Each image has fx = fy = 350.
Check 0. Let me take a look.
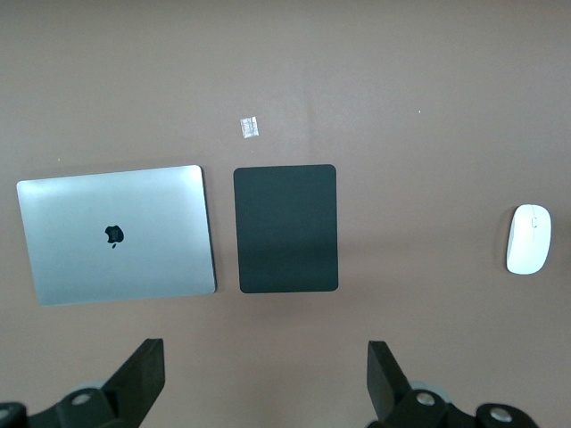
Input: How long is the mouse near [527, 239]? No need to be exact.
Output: Approximately 111mm.
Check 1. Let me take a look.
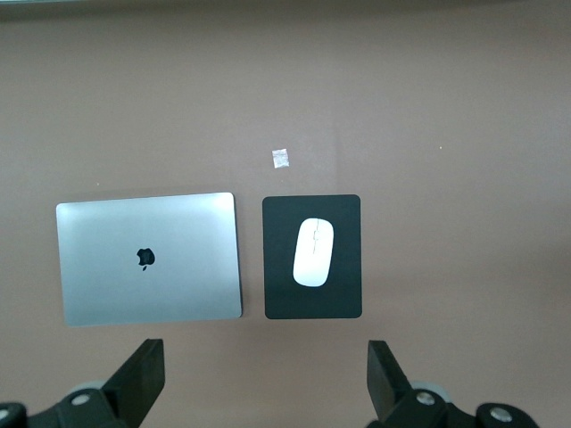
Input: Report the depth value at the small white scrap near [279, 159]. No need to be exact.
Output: Approximately 575mm.
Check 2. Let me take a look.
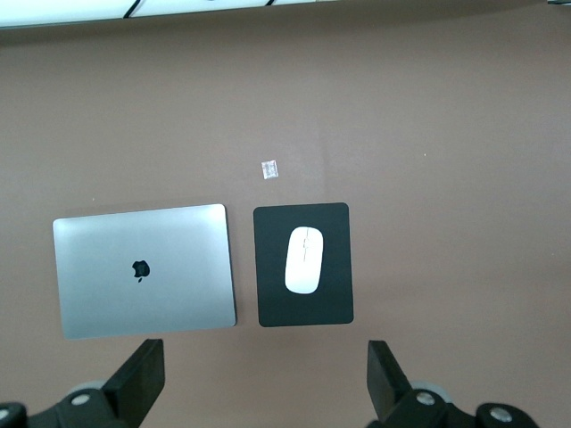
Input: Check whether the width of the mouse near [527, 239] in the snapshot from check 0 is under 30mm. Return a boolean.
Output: False
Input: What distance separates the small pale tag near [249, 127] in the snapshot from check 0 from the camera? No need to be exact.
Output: Approximately 542mm.
